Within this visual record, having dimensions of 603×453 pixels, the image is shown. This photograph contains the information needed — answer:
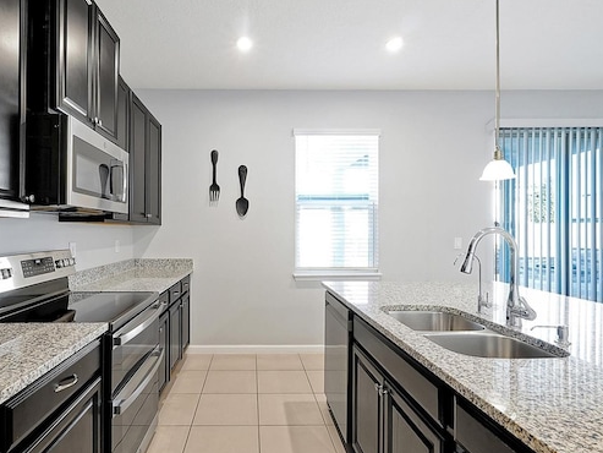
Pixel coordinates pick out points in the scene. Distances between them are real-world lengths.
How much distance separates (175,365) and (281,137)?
8.06ft

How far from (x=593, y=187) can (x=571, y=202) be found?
0.92 ft

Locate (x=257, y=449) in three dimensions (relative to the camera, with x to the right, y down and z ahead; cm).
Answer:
(-26, 132, 227)

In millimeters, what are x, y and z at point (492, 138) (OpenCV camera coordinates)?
(1966, -904, 4322)

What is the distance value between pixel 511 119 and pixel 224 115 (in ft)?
9.77

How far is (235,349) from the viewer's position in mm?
4056

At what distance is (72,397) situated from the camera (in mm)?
1244

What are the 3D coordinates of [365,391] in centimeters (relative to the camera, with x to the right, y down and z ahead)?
(30, 79, 191)

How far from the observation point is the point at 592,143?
4374 mm

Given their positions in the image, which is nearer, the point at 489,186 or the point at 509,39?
the point at 509,39

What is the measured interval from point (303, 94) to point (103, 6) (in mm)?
2107

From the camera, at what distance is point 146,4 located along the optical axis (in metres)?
2.55

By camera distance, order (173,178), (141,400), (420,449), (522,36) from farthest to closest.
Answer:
1. (173,178)
2. (522,36)
3. (141,400)
4. (420,449)

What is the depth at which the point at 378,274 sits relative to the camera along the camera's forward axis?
4.22m

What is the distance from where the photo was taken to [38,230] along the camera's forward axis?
215cm

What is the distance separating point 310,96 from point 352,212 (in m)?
1.30

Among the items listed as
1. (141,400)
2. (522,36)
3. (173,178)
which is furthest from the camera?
(173,178)

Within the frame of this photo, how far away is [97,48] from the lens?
1.92 meters

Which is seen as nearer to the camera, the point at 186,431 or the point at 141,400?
the point at 141,400

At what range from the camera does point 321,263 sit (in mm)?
4199

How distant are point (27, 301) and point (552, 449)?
2073 mm

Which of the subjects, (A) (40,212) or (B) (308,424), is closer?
(A) (40,212)

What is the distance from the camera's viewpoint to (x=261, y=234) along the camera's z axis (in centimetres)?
412
